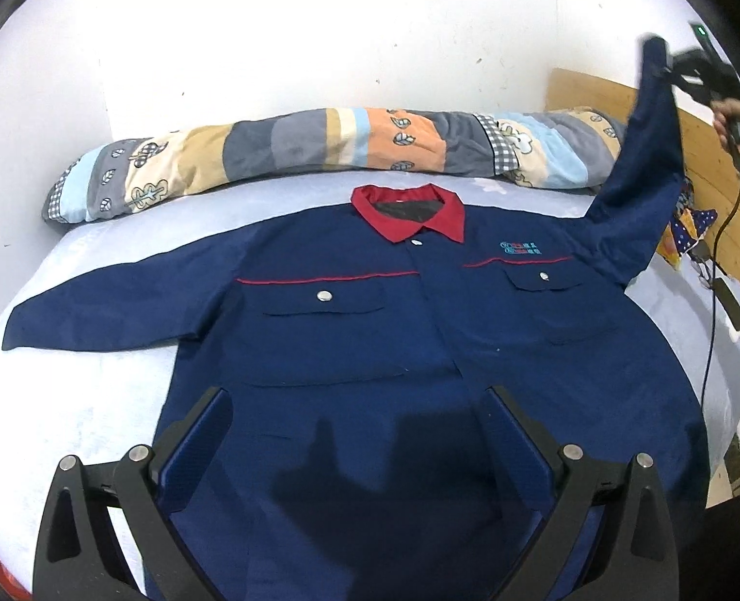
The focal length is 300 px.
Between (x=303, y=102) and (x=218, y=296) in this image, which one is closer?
(x=218, y=296)

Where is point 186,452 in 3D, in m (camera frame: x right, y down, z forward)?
(-0.052, 0.044, 0.065)

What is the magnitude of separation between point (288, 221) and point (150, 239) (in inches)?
10.57

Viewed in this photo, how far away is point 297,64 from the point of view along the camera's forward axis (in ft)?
2.501

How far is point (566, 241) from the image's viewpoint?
37.8 cm

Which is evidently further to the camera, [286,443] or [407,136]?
[407,136]

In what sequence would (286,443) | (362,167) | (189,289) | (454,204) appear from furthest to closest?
(362,167) > (454,204) > (189,289) > (286,443)

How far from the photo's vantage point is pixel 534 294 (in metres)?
0.296

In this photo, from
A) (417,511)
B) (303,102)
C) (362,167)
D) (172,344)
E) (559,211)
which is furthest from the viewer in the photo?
(303,102)

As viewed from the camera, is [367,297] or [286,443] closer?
[286,443]

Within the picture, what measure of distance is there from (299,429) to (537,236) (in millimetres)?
411

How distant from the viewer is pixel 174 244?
396 millimetres

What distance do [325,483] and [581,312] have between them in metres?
0.308

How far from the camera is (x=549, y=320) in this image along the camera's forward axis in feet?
0.880

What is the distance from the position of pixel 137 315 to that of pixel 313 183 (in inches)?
16.11

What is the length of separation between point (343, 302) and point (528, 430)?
227 mm

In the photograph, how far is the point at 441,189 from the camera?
465 millimetres

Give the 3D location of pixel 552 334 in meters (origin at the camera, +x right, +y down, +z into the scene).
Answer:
(0.180, 0.033, 0.253)

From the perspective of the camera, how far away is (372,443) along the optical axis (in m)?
0.182

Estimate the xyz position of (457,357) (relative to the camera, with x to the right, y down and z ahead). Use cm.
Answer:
(7.2, 4.7, 23.5)

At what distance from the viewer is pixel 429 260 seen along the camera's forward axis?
0.339 metres

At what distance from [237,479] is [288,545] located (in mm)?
55

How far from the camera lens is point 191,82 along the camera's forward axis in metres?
0.692
